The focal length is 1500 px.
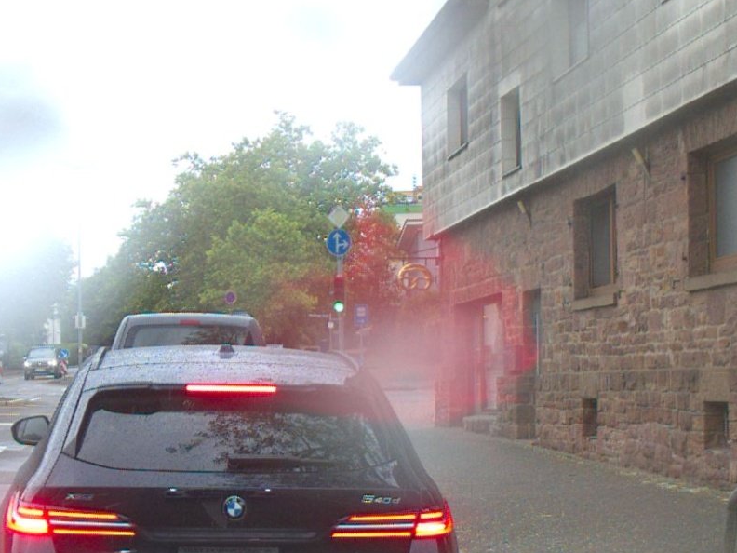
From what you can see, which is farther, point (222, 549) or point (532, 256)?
point (532, 256)

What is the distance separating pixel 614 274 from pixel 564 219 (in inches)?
62.4

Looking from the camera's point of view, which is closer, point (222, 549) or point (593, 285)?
point (222, 549)

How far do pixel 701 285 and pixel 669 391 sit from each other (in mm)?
1298

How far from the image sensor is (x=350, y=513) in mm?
5313

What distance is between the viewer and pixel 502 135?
2204cm

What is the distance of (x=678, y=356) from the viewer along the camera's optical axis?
1594cm

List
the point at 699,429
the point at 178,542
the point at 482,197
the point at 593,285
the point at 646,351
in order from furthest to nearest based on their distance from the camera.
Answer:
the point at 482,197
the point at 593,285
the point at 646,351
the point at 699,429
the point at 178,542

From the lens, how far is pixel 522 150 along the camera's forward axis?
71.8 feet

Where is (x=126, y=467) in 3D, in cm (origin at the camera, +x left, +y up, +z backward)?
(85, -64, -518)

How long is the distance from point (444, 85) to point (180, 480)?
21125mm

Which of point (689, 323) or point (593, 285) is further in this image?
point (593, 285)

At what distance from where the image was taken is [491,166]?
22727mm

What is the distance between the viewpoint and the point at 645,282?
16.9m

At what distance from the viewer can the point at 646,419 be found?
54.3 feet

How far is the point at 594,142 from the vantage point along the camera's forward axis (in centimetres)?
1788

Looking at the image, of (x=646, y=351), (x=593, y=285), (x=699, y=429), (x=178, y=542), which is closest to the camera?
(x=178, y=542)

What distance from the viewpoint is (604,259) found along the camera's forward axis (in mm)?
19180

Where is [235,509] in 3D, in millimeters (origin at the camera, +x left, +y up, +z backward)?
(465, -780, -5229)

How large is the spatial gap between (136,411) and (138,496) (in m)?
0.29

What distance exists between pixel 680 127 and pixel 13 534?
39.1 ft

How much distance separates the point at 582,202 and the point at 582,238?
1.43ft

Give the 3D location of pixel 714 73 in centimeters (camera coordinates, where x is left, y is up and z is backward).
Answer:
(-320, 180, -1443)
